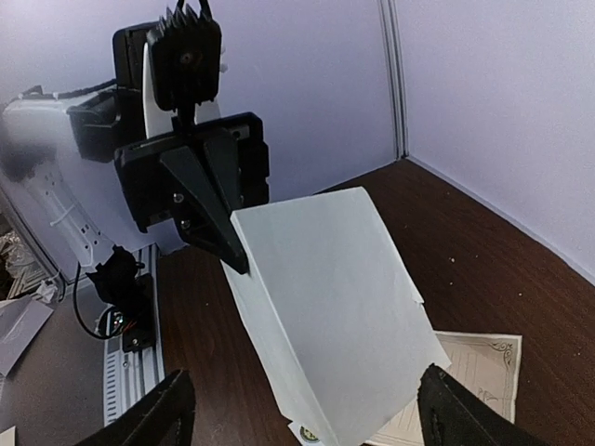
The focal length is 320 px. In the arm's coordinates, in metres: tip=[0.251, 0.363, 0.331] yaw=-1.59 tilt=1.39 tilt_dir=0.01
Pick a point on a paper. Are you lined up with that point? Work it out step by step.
Paper: at (346, 343)
Going straight down, the gripper lands at: (328, 435)
Gap right in the image ≈ 0.013 m
Gap up in the image ≈ 0.041 m
Image right, in the arm's axes = (cos(yaw), sin(yaw)) = (cos(-1.59), sin(-1.59)) = (-0.019, -1.000)
Image up, in the arm's axes = (-sin(yaw), cos(yaw)) = (1.000, -0.019)
Move = gap right × image right + gap up × image up = 0.013 × (-0.019, -1.000) + 0.041 × (1.000, -0.019) = (0.041, -0.014) m
Target = tip + move = (0.251, 0.363) + (0.041, -0.014) = (0.292, 0.349) m
Length of the move = √(0.041² + (-0.014)²) = 0.043 m
Lined up (within 0.02 m)? 0.043 ≥ 0.02, so no
